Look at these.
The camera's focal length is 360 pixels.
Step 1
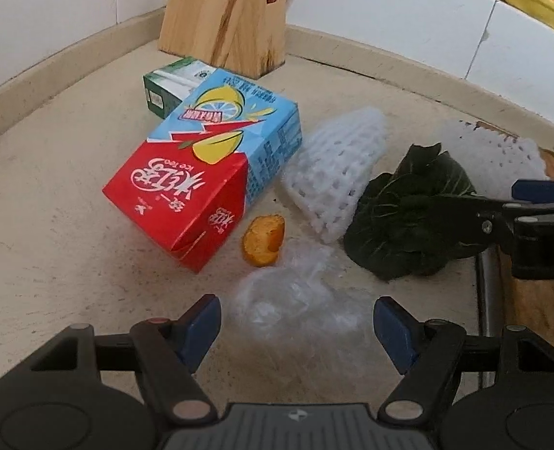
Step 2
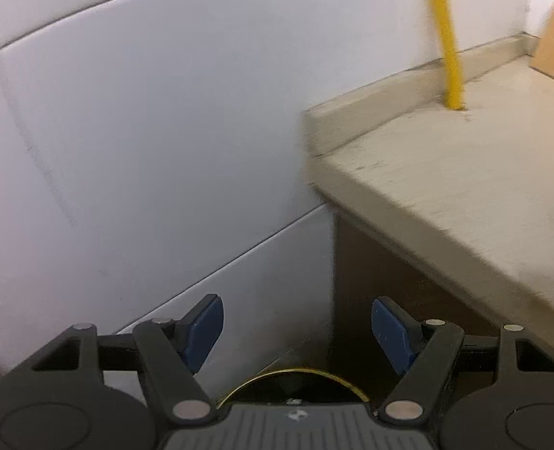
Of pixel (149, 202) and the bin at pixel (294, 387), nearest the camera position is pixel (149, 202).
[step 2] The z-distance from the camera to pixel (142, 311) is twelve inches.
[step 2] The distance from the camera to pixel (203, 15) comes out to eight inches.
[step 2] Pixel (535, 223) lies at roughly nine inches from the camera.
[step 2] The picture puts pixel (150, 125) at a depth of nine inches.
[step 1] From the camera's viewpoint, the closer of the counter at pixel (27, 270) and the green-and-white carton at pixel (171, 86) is the counter.
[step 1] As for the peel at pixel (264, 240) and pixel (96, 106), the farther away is pixel (96, 106).
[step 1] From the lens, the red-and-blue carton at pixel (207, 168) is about seven inches away.
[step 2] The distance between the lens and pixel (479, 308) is ten inches.
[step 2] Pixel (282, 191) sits thirteen inches from the camera.
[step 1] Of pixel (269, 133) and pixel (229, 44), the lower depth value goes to pixel (269, 133).
